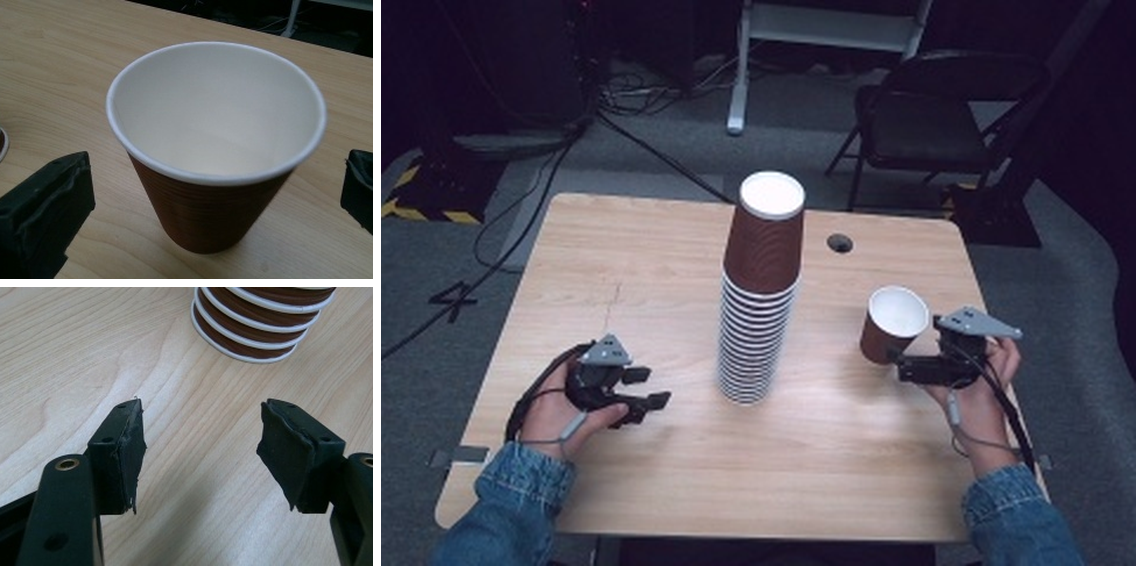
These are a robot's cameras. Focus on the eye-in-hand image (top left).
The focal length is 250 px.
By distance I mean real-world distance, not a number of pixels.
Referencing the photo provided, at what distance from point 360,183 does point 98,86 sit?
0.912 ft

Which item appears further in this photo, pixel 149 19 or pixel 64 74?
pixel 149 19

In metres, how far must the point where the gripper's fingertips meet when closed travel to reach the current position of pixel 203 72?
0.056

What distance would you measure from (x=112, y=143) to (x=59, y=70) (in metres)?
0.152

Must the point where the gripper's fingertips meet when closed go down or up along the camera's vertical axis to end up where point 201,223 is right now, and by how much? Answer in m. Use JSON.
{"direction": "down", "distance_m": 0.033}

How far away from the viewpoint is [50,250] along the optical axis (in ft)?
0.211

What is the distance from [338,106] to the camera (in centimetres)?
26.8

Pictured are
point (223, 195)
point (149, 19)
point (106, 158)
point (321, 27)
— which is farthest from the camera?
point (321, 27)

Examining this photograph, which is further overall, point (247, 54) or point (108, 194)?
point (108, 194)

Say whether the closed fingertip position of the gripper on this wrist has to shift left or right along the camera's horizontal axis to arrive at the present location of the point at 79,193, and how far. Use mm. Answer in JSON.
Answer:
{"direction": "left", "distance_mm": 44}

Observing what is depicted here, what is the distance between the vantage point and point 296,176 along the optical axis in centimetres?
20.7

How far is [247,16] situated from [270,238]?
72.65 inches

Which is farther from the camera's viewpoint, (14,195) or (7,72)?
(7,72)

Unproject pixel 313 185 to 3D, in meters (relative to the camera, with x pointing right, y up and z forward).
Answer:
(0.103, -0.037, 0.201)

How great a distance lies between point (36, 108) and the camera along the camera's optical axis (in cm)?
26.8

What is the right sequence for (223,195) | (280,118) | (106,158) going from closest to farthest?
1. (223,195)
2. (280,118)
3. (106,158)

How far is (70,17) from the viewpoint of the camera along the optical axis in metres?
0.425

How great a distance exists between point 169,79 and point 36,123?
177mm

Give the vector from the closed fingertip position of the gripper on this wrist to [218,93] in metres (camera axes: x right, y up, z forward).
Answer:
(0.007, 0.034, 0.038)

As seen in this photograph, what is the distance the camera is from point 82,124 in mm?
251

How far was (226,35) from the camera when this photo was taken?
1.254 ft

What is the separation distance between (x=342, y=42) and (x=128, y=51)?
184.2cm

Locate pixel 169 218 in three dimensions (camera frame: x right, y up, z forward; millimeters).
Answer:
(-9, -41, 131)

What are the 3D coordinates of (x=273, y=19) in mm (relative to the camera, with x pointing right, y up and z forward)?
(657, 912, 1884)

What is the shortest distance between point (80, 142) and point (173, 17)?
0.292 m

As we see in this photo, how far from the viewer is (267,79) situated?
0.443 ft

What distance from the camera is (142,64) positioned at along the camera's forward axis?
131 mm
